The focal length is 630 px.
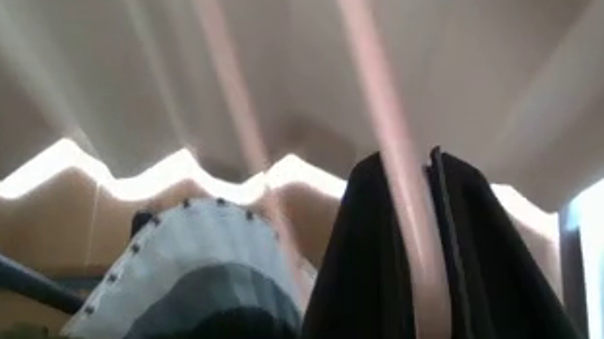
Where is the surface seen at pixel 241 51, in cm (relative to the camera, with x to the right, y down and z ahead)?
(-7.0, -14.0, 76.4)

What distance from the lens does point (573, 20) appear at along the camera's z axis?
28.70 inches

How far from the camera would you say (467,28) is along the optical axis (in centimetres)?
74.8

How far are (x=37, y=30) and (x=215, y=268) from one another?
0.314 metres

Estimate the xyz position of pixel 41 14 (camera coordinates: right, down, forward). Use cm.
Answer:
(-25.4, -15.2, 65.2)

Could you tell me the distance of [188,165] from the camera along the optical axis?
105.1 centimetres

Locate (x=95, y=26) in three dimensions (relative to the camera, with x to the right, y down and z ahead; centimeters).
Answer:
(-21.0, -14.7, 67.8)

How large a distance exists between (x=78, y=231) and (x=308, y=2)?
54.4 cm

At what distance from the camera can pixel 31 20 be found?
2.169 feet

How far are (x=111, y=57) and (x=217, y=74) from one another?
13.2 centimetres

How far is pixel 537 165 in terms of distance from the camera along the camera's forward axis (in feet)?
3.203

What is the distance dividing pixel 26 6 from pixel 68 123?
29.2cm

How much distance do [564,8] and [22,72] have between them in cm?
63.7

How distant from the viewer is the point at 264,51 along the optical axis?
771 mm

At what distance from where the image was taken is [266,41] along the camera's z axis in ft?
2.465

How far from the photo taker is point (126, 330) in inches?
26.37

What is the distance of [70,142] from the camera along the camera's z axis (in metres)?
0.978
